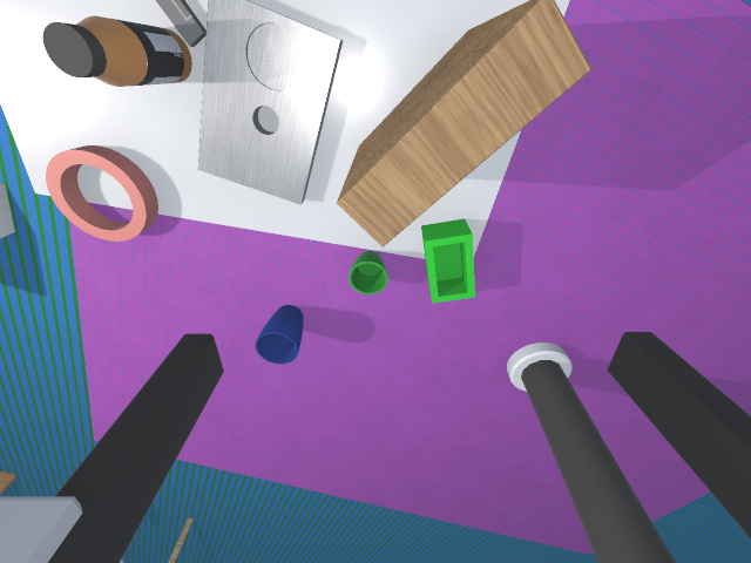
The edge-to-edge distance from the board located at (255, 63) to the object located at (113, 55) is 1.8 centimeters.
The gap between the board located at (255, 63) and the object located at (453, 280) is 14.1 centimeters.
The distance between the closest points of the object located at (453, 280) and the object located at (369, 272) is 4.7 centimeters.
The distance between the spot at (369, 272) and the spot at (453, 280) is 10.9 centimeters.
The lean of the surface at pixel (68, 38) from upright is 90°.
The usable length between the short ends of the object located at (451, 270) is 6.8 centimeters.
